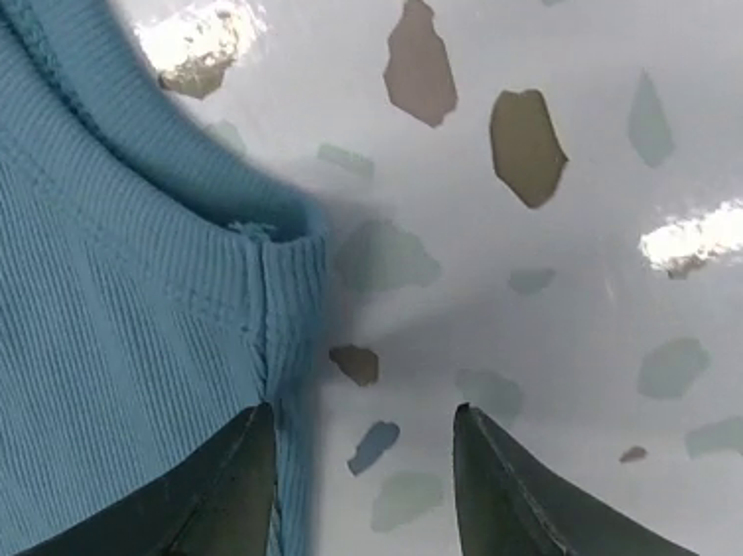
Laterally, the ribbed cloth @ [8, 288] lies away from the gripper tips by 76 millimeters left.
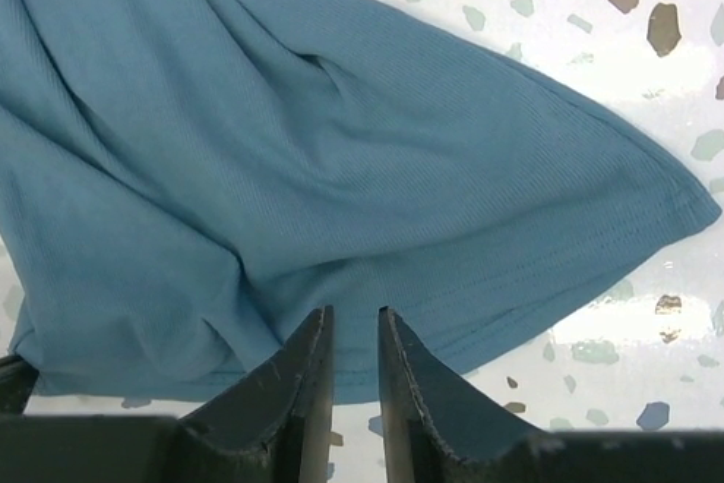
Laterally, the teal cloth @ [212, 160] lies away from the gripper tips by 59 millimeters left.
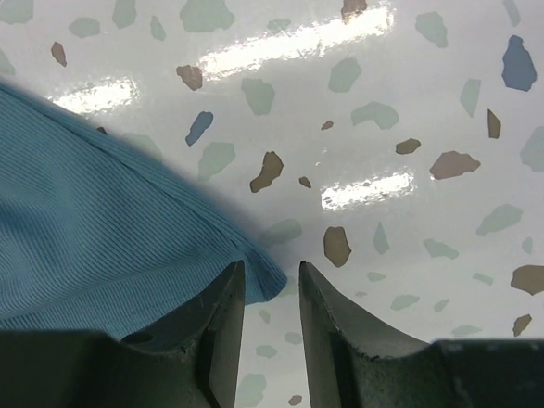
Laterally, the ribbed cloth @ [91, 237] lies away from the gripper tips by 76 millimeters left.
